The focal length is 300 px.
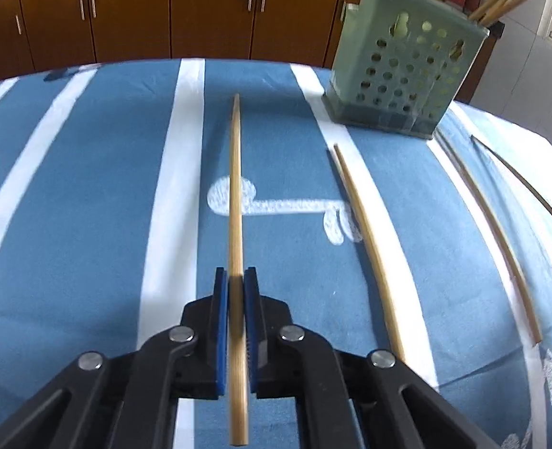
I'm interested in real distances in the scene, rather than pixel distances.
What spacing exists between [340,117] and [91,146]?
0.728 ft

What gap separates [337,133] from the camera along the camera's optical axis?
25.6 centimetres

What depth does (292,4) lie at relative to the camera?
104.0cm

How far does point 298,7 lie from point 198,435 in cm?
143.4

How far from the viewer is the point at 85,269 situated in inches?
5.32

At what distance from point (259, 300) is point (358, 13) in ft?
0.764

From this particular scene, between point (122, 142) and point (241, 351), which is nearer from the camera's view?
point (241, 351)

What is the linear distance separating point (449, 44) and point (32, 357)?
0.371m

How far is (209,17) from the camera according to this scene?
102.9 centimetres

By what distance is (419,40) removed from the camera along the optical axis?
192 mm

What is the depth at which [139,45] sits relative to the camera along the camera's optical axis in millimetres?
1053

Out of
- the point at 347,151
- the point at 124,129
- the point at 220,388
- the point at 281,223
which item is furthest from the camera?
the point at 347,151

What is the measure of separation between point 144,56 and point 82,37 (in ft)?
1.089

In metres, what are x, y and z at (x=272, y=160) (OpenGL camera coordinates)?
(-0.002, 0.047, -0.215)

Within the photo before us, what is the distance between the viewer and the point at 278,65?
321 mm

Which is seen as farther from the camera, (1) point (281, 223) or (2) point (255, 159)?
(2) point (255, 159)

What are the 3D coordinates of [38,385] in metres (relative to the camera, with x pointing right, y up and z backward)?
(-0.110, -0.082, -0.091)

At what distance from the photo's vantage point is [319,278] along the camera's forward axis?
0.163 m

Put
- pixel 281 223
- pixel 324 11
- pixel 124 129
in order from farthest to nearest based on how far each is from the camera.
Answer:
1. pixel 324 11
2. pixel 124 129
3. pixel 281 223

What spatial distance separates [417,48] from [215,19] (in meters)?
1.188

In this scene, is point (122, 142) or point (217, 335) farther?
point (122, 142)

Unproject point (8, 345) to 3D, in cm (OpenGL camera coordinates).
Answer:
(-13.5, -6.8, -9.6)

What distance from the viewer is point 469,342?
0.152 meters
